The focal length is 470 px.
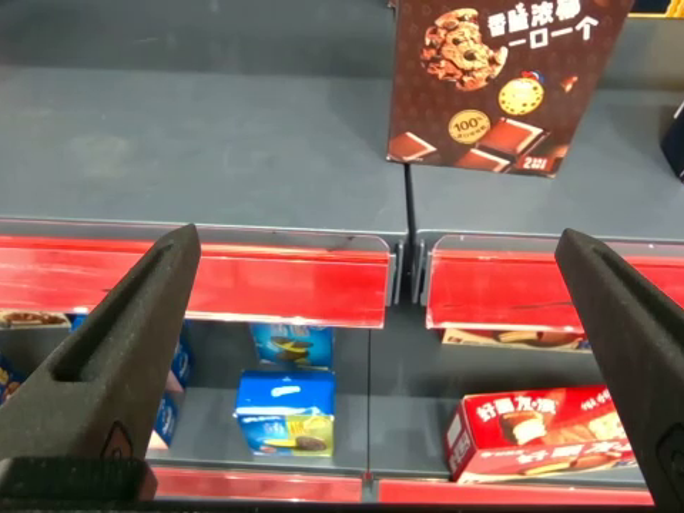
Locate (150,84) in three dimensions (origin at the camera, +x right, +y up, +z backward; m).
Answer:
(-0.125, 0.112, -0.305)

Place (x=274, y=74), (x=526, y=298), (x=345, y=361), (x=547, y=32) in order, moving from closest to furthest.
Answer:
(x=547, y=32) → (x=526, y=298) → (x=274, y=74) → (x=345, y=361)

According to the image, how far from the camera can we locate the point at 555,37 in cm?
18.7

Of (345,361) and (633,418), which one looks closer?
(633,418)

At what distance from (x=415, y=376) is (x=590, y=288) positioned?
20.34 inches

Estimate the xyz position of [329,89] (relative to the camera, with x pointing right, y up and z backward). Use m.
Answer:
(-0.008, 0.107, -0.299)

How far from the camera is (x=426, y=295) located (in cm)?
22.4

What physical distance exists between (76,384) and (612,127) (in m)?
0.294

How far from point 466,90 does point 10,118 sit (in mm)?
266

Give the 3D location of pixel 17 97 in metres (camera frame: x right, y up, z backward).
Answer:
(-0.206, 0.101, -0.296)

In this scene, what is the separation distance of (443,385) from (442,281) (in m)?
0.416

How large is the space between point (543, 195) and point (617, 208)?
35mm

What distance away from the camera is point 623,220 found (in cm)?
22.0

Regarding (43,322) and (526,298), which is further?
(43,322)

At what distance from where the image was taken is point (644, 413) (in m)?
0.087

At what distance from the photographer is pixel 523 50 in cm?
19.3

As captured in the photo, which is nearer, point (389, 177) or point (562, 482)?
point (389, 177)

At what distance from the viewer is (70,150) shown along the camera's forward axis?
0.859ft

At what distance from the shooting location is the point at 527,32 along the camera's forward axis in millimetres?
187

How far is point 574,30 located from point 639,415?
15.8 centimetres

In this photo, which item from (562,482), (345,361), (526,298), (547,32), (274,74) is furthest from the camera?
(345,361)

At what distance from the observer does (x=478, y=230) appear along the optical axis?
0.217 metres

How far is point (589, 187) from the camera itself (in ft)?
0.773
